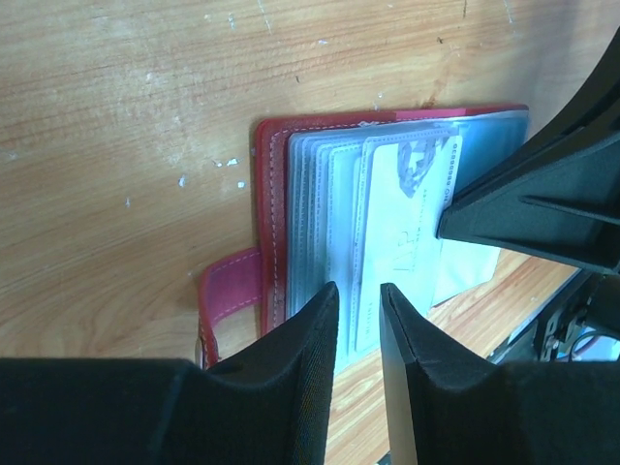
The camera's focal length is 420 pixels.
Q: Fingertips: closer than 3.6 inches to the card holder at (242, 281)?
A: Yes
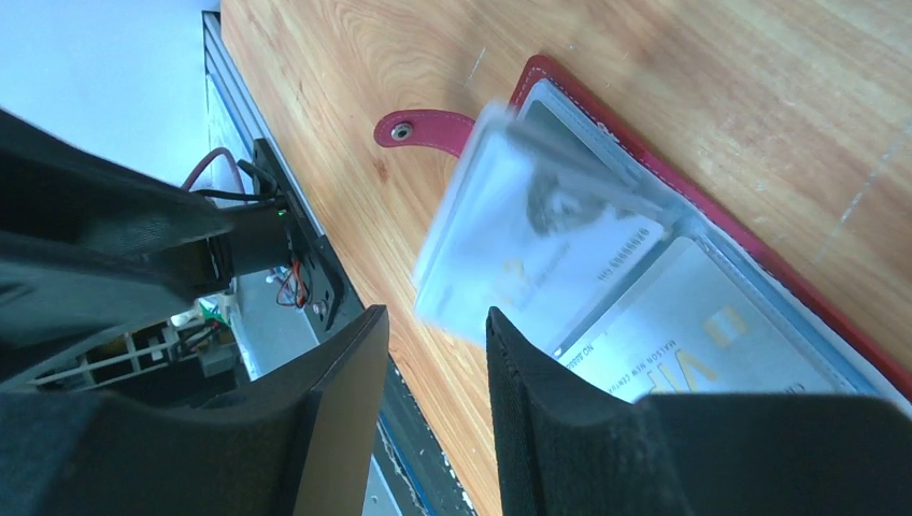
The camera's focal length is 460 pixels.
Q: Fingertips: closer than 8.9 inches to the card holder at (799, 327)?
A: Yes
